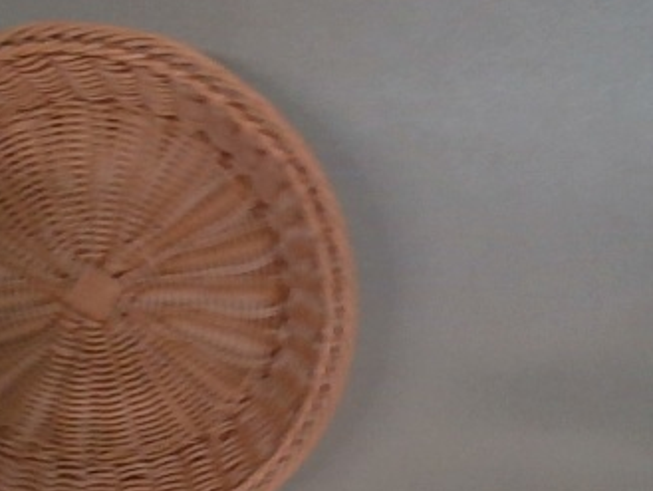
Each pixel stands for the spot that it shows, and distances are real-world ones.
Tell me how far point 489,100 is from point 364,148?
7.6 cm

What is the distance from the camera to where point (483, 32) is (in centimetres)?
45.1

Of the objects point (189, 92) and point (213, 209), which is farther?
point (213, 209)

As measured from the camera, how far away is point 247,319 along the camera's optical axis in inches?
17.80

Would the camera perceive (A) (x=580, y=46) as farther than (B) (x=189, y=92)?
Yes

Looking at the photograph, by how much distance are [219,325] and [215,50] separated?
15.8 cm

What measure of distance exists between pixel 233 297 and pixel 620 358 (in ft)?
0.80

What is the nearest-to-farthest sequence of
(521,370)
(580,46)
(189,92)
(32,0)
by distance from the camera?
(189,92) < (32,0) < (580,46) < (521,370)

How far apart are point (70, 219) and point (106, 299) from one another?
0.168 feet

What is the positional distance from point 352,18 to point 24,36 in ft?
0.59

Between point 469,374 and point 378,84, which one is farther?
point 469,374

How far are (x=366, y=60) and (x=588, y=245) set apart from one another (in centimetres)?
17.2

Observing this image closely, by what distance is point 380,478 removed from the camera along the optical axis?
49.2 cm

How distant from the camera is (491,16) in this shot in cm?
45.0

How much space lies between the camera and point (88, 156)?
428mm

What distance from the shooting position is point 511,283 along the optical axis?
0.48 metres

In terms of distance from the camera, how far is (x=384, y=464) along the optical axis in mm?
491

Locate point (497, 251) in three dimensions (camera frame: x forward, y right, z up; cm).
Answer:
(47.4, 10.1, -0.4)

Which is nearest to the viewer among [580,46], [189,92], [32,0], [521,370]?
[189,92]

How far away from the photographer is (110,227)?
437 mm

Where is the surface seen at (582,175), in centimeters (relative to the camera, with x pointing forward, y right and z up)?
(47.0, 14.8, 4.0)

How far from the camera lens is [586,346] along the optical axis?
48.9 centimetres

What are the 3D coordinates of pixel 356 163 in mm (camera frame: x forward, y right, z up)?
(457, 16, 47)
